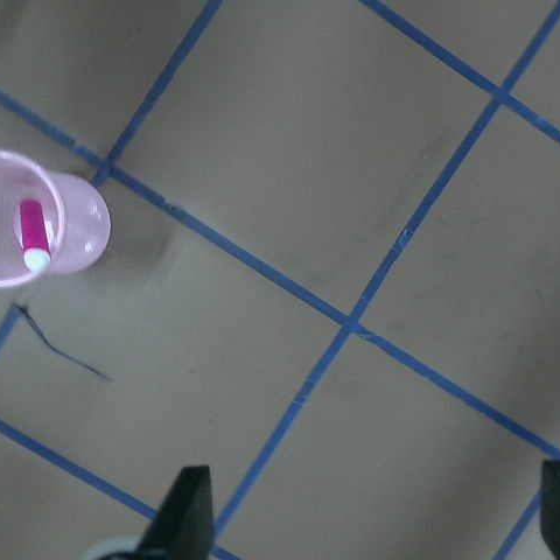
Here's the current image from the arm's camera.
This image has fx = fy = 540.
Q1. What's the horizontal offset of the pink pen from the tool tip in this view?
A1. left: 8.2 inches

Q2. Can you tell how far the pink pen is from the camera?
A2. 14.0 inches

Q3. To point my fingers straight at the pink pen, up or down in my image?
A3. up

